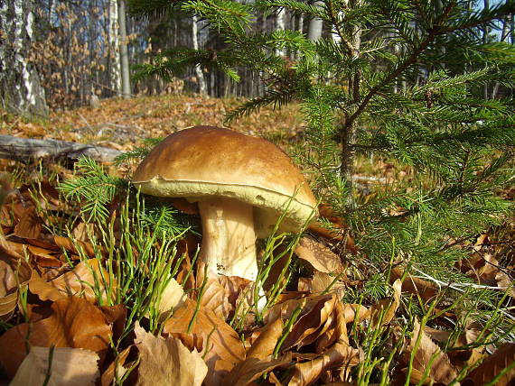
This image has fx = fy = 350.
Operator: Which is nearest the camera out of the mushroom stem and the boletus edulis mushroom at (229, 191)?
Robot: The boletus edulis mushroom
Operator: Which is nearest the camera out of pixel (42, 213) and pixel (41, 302)?
Robot: Pixel (41, 302)
Operator: Which is nearest the camera out of pixel (453, 42) and the dry brown leaf at (76, 283)?
Robot: Pixel (453, 42)
Operator: What's the distance to pixel (186, 166) from the camera position? (Unit: cm)
Robot: 23.1 centimetres
Operator: what's the real distance the dry brown leaf at (76, 283) to the boletus edulis mushroom at (229, 191)
(Unit: cm)
Robot: 11.5 centimetres
